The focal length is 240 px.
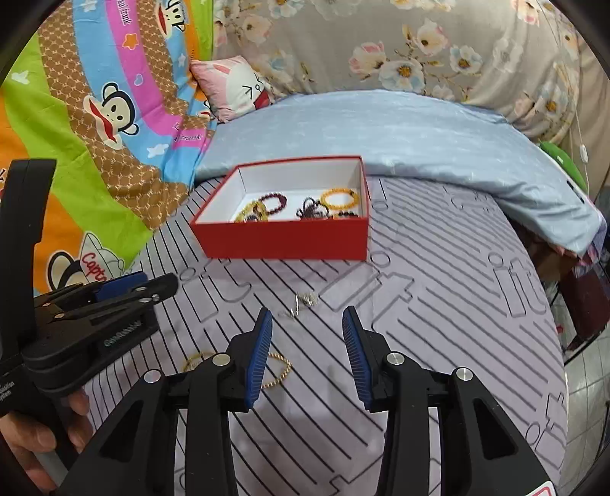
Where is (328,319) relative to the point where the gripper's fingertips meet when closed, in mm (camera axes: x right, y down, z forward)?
(22, 29, 114)

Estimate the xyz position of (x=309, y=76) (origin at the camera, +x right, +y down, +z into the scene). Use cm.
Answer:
(1.3, -89.0, 92.1)

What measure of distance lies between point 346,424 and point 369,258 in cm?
19.6

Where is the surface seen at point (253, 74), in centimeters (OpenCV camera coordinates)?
(-25.3, -87.9, 86.8)

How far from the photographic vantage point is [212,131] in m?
0.713

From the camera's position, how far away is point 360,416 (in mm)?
168

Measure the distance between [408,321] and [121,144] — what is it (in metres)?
0.676

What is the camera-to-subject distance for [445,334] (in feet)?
0.673

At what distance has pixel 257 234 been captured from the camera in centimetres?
28.0

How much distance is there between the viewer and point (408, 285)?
0.835 ft

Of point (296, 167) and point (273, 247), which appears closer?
point (273, 247)

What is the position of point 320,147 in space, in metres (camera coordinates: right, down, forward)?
(0.032, -0.245, 0.490)

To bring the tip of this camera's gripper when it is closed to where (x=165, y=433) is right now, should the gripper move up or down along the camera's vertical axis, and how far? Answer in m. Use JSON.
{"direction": "down", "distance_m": 0.018}

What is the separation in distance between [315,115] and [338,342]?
0.758 metres

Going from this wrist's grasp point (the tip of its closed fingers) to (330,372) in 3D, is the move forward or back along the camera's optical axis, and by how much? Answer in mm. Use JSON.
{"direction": "forward", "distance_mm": 73}

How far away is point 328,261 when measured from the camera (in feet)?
0.974

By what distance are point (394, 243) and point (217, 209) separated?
0.273m

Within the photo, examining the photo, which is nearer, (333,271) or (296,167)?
(333,271)

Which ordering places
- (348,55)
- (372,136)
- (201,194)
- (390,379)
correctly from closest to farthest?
1. (390,379)
2. (201,194)
3. (372,136)
4. (348,55)

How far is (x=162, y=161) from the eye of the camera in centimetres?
48.6

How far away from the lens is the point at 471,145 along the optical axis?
490mm

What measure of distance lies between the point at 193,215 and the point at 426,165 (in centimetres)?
47.0

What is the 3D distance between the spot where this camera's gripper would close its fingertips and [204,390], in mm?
76

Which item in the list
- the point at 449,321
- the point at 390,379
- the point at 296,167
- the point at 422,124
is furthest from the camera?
the point at 422,124

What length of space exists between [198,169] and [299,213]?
32.9cm

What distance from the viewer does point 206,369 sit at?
7.0cm
